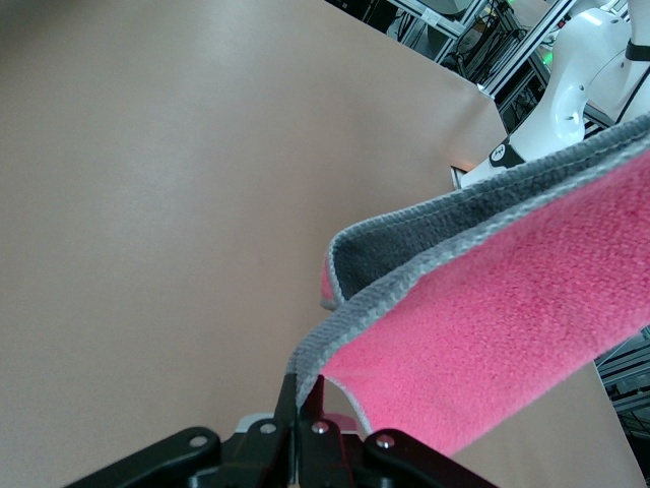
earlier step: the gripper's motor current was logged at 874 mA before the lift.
**What's the z-distance of the towel at column 508, row 316 from the camera, in cm? No need to be exact. Number only.**
18

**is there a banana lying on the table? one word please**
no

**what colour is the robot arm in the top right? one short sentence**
the robot arm is white with some black parts.

**Depth to the spot at pixel column 16, row 212, please. (in cm) No need to be exact. Number only.**
43

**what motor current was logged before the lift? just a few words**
it was 874 mA

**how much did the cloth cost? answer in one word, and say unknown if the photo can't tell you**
unknown

**Please report the distance between the lens and the spot at pixel column 262, row 110. (in cm) No need to be exact. Number only.**
74

